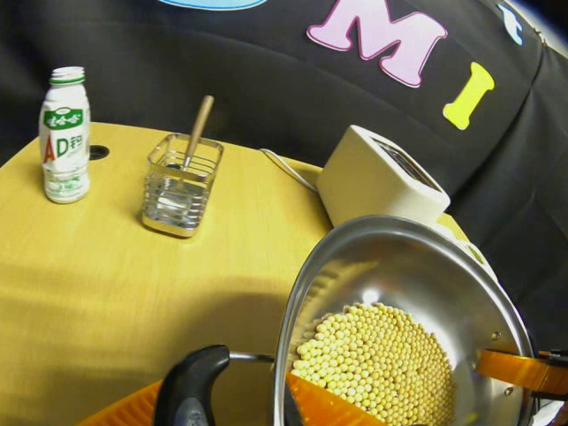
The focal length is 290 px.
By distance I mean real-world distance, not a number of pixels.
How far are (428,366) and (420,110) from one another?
77.7cm

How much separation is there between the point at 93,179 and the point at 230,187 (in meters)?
0.220

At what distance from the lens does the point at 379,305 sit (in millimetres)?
232

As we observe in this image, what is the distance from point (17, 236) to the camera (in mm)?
220

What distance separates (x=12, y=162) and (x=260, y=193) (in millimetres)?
439

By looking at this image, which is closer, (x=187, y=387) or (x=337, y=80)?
(x=187, y=387)

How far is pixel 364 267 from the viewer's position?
22.1cm

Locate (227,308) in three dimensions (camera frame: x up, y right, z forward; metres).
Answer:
(-0.111, -0.057, 0.277)

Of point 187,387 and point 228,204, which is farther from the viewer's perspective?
point 228,204

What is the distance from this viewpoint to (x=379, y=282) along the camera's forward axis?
0.235 meters

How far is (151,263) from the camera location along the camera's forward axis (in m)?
0.281

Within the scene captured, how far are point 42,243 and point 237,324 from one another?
24.3cm

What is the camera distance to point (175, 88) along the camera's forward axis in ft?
1.832

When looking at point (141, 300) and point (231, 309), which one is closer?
point (141, 300)

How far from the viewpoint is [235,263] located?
1.098 ft

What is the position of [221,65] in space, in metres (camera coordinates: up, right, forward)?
(0.380, -0.120, 0.551)

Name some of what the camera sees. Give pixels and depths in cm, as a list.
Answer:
- bench (43, 297): 18.8 cm

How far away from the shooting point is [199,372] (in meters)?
0.092
